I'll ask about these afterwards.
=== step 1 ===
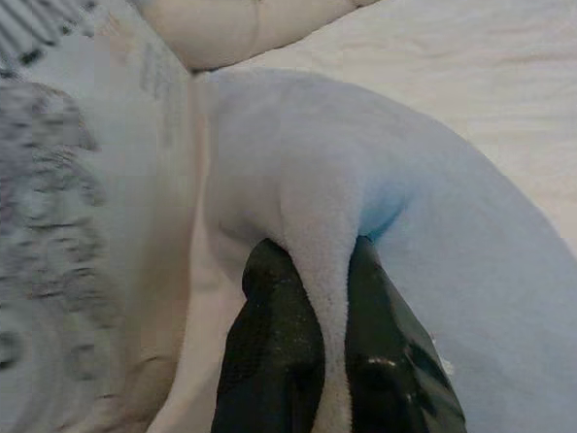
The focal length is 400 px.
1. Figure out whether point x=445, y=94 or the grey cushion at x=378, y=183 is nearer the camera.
The grey cushion at x=378, y=183.
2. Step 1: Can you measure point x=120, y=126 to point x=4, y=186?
167 mm or so.
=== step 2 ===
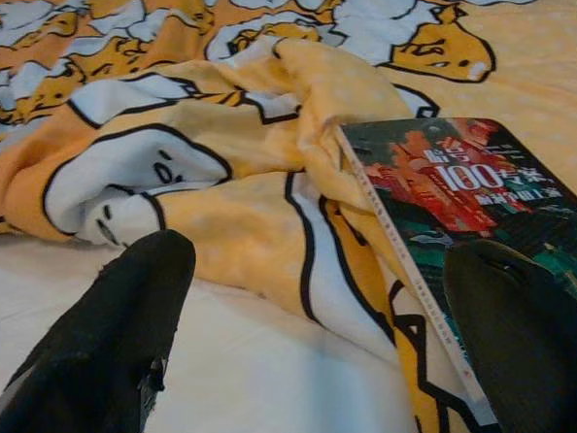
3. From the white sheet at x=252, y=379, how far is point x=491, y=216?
Approximately 177 mm.
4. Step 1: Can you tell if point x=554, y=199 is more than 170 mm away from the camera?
Yes.
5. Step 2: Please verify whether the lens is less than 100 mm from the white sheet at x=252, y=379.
No.
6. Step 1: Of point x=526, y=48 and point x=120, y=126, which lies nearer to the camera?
point x=120, y=126
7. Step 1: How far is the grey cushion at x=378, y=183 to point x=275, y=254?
Close to 36 mm.
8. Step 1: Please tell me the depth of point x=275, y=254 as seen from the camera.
75 mm, roughly.
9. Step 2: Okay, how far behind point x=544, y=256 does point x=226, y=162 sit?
Point x=226, y=162 sits 82 mm further back.
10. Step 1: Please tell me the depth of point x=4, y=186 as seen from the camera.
That's 183 mm.
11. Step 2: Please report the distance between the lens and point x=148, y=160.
Maybe 286 mm.
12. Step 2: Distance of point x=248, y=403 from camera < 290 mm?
Yes.
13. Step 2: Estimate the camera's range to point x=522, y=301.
Its depth is about 71 mm.
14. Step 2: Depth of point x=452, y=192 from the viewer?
The camera is 256 mm from point x=452, y=192.
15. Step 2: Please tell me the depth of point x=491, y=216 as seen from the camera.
It's 245 mm away.
